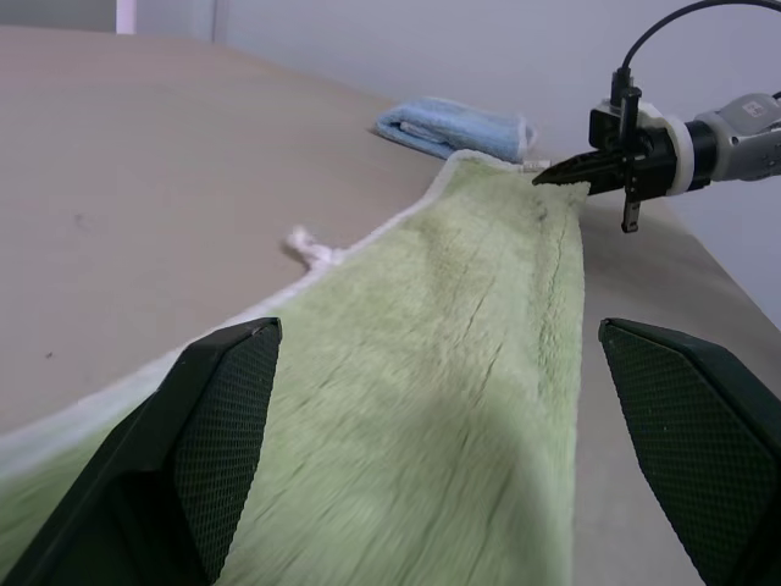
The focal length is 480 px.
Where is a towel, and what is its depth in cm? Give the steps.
Pixel: (437, 127)
Opposite edges: (381, 116), (531, 147)
Size in pixels = √((531 - 381)² + (147 - 116)²) = 153 px
Real size ≈ 15.4 cm
Depth = focal length · real size / size in pixels = 480 · 15.4 / 153 = 48.3 cm
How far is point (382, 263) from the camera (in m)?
0.234
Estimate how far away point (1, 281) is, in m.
0.164
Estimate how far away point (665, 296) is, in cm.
32.1
